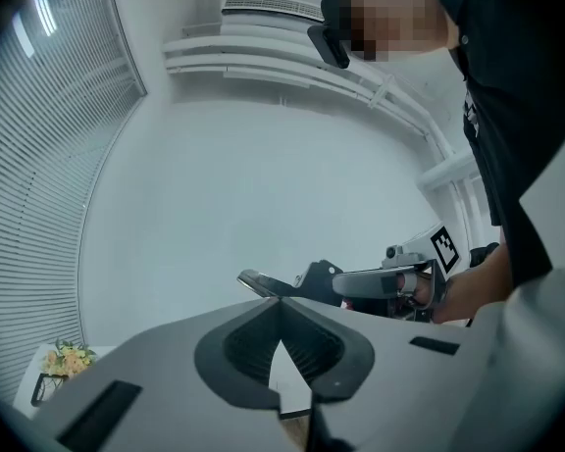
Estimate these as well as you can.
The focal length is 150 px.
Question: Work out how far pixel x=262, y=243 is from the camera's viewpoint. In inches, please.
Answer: 34.7 inches

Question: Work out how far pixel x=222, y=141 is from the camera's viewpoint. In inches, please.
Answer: 39.1 inches

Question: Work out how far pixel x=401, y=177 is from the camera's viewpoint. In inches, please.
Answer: 51.7 inches

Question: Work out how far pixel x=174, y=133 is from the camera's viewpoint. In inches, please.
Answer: 36.8 inches

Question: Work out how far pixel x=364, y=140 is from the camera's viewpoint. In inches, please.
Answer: 51.8 inches

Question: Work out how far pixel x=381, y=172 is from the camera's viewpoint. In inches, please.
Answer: 49.3 inches

